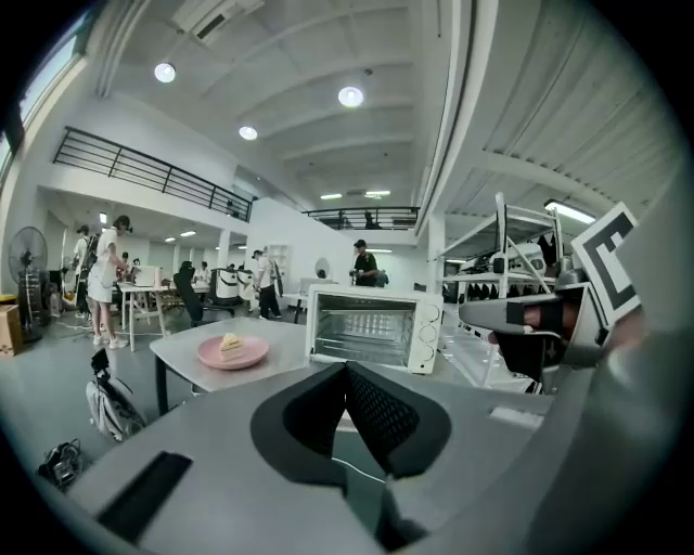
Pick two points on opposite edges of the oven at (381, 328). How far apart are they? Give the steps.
Physical span ≈ 41.4 cm
Endpoints: (306, 319), (439, 336)
Span in pixels = sqrt((439 - 306)^2 + (336 - 319)^2) = 134 px
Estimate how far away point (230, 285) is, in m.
4.025
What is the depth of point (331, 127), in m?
3.786
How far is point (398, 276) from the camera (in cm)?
550.6
